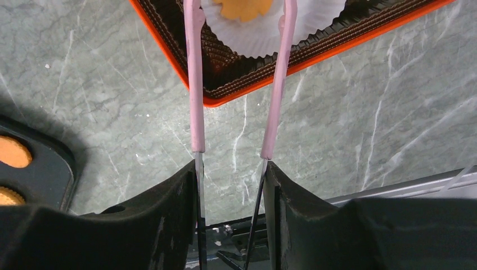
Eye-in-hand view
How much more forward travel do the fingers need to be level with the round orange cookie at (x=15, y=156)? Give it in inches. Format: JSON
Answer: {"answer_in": 2.8}
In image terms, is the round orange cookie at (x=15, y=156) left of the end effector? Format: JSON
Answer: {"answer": true}
